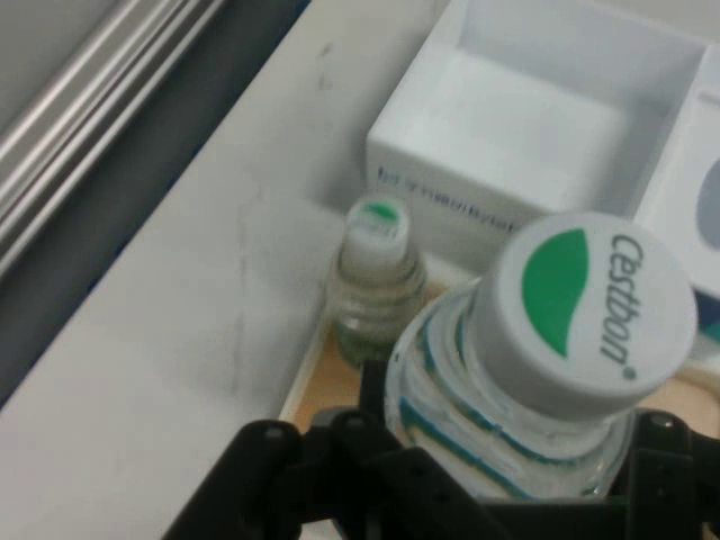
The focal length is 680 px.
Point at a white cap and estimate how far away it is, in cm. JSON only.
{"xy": [376, 242], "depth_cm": 33.5}
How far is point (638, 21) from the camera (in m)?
0.545
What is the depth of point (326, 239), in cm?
53.5
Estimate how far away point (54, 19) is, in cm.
55.1
